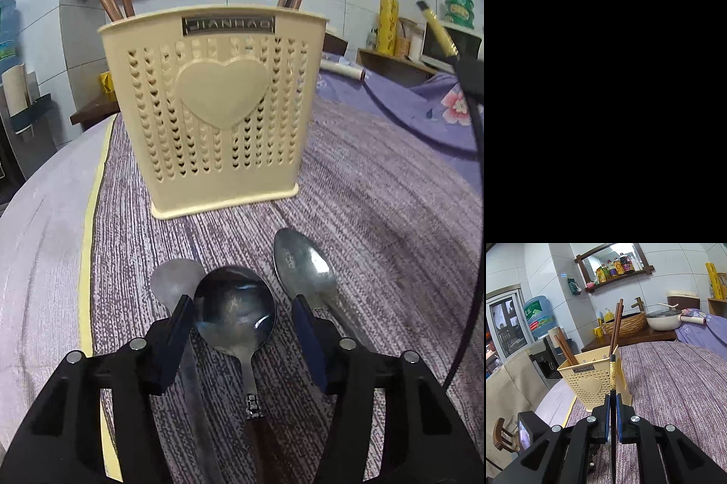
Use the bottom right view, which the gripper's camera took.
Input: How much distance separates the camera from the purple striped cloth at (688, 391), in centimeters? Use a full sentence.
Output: In camera coordinates, the purple striped cloth at (688, 391) has a depth of 23.5 cm.
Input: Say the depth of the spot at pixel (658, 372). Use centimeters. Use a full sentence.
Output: In camera coordinates, the spot at pixel (658, 372) has a depth of 35.5 cm.
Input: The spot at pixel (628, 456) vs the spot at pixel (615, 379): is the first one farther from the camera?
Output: Yep
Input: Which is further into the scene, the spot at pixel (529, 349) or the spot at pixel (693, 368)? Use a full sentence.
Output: Given the spot at pixel (529, 349) and the spot at pixel (693, 368), the farther one from the lens is the spot at pixel (529, 349).
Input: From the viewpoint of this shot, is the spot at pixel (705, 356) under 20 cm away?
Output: Nope
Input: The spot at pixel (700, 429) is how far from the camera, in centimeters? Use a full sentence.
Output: The camera depth at the spot at pixel (700, 429) is 13.6 cm.
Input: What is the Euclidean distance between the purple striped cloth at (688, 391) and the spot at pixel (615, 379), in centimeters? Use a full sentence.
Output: The real-world distance between the purple striped cloth at (688, 391) and the spot at pixel (615, 379) is approximately 23.5 cm.
